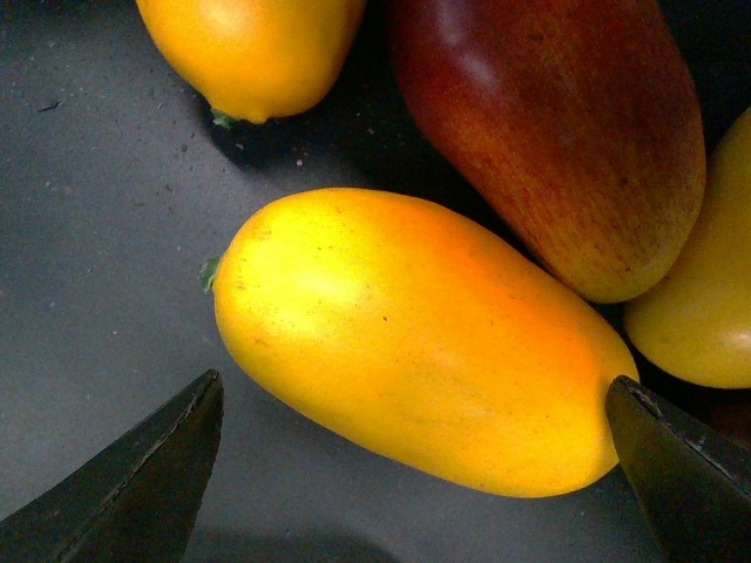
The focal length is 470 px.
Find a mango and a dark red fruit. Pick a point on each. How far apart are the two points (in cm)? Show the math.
Mango: at (411, 339), depth ≈ 9.1 cm
Dark red fruit: at (565, 130), depth ≈ 9.4 cm
Offset across the image ≈ 5.2 cm
Depth offset = 9.4 - 9.1 = 0.3 cm
Total distance = sqrt(offset across the image^2 + depth offset^2) = sqrt(5.2^2 + 0.3^2) = 5.2 cm
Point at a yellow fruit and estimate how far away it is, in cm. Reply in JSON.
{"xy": [252, 47], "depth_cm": 9.4}
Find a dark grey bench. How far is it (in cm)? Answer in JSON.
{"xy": [94, 235], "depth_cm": 13.4}
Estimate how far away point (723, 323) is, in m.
0.109
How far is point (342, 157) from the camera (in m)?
0.138
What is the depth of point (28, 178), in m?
0.130
